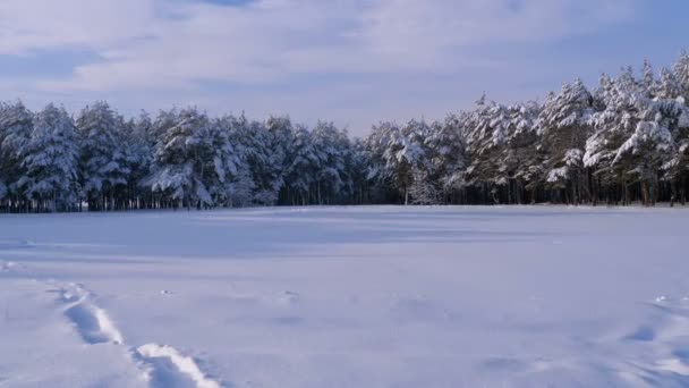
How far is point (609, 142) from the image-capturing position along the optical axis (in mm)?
37094

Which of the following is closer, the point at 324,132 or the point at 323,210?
the point at 323,210

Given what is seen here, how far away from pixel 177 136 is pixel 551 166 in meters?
30.9

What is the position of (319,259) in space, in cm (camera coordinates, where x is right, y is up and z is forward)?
(-50, -128, 1095)

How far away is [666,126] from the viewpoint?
34188 mm

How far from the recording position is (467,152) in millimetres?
56562

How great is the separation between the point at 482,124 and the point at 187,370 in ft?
166

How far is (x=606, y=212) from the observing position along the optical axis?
2989cm

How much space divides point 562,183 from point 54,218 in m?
35.1

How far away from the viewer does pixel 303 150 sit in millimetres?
60438

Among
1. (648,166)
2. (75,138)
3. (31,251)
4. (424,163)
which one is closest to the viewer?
(31,251)

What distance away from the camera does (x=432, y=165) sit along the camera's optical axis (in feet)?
190

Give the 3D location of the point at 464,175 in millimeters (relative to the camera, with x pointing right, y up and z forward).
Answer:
(11849, 1853, 55125)

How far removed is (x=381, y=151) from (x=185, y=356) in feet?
199

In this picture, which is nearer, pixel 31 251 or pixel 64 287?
pixel 64 287

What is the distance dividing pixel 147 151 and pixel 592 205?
3957 centimetres

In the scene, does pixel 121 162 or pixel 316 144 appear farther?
pixel 316 144

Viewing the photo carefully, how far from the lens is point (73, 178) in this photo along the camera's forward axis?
45.1 m

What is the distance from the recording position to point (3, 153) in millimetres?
43969

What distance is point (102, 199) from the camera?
5212 centimetres

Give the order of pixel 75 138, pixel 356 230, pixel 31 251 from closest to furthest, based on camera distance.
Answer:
pixel 31 251 < pixel 356 230 < pixel 75 138

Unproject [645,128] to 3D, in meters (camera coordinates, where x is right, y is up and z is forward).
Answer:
(18.12, 3.92, 33.50)

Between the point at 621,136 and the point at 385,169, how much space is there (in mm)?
28267
